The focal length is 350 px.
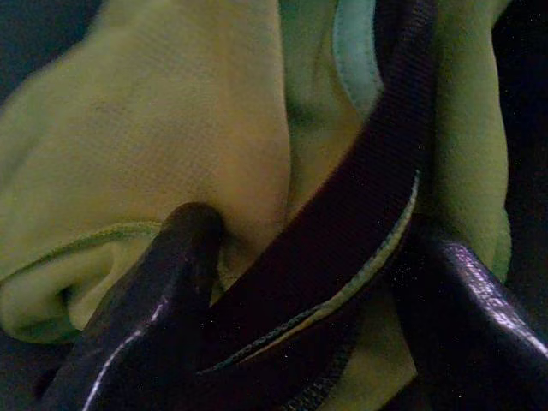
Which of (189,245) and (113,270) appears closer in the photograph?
(189,245)

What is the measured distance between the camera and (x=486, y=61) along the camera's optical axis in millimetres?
72

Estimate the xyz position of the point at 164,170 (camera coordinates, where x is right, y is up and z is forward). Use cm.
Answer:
(-3.0, 1.0, 9.2)

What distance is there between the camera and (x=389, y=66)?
7.0 centimetres

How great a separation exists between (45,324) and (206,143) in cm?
8.6

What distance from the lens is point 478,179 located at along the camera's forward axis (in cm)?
7.5

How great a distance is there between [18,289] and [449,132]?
0.128m

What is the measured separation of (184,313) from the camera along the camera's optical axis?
0.216 ft

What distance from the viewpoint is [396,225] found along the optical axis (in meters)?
0.072

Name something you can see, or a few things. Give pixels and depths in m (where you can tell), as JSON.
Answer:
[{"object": "yellow-green cloth", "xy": [155, 128], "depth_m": 0.090}, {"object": "dark band", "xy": [360, 197]}]

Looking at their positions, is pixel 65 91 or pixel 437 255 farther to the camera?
pixel 65 91

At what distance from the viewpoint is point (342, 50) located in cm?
7.7

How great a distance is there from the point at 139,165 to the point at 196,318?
0.045 m

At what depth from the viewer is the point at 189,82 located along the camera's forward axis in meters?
0.087

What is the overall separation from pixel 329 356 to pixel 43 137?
4.04 inches

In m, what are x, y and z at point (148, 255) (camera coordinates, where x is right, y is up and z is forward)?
(-0.026, -0.010, 0.069)

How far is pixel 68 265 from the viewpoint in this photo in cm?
9.9

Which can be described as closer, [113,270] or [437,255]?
[437,255]
